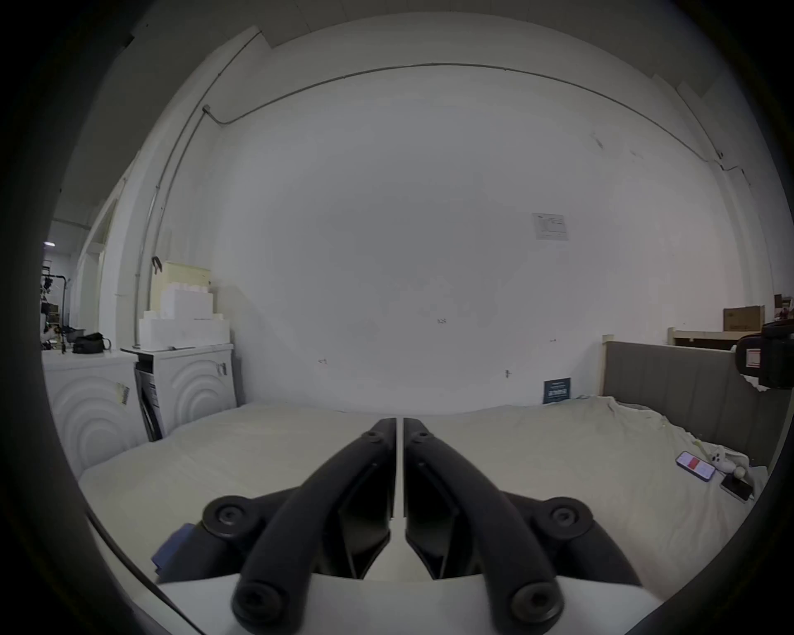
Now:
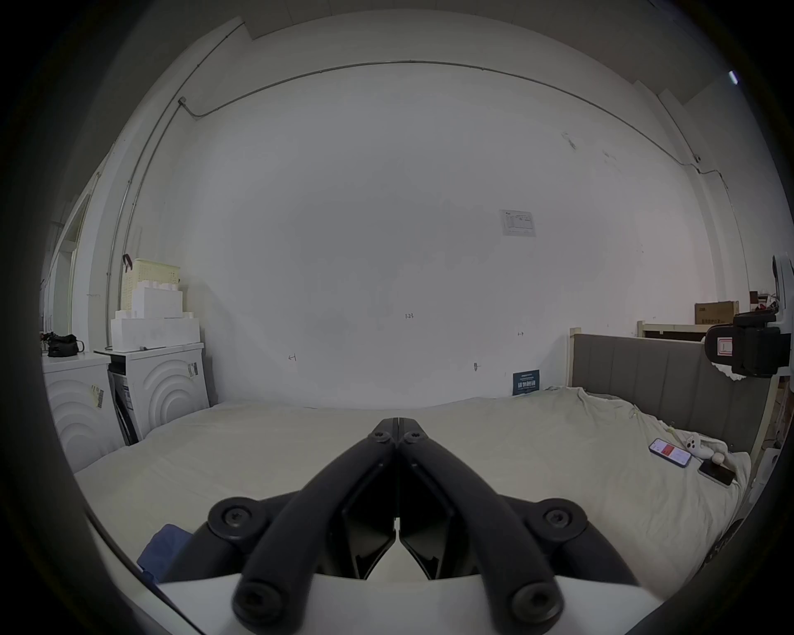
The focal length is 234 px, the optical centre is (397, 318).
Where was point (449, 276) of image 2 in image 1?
[482, 281]
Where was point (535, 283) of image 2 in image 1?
[567, 288]
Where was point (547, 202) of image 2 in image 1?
[577, 205]
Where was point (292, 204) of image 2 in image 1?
[323, 209]
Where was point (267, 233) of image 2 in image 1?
[298, 237]
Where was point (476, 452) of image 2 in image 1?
[506, 461]
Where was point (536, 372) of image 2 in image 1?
[567, 380]
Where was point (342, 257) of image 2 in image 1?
[373, 262]
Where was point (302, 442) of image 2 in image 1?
[330, 446]
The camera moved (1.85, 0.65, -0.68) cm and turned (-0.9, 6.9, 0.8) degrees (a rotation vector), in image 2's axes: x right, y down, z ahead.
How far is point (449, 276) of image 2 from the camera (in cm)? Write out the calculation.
Match in image 1: (482, 281)
Lens distortion: small
Corrected for the turn = (482, 281) rotated by (0.9, -6.9, -0.8) degrees = (451, 278)
Parallax in x = 451 - 449 = 2 px, too small to triangulate
Depth by eye ≈ 118.0 cm
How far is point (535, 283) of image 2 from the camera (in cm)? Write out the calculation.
Match in image 1: (567, 288)
Lens distortion: too large to triangulate
Depth by eye ≈ 117.4 cm
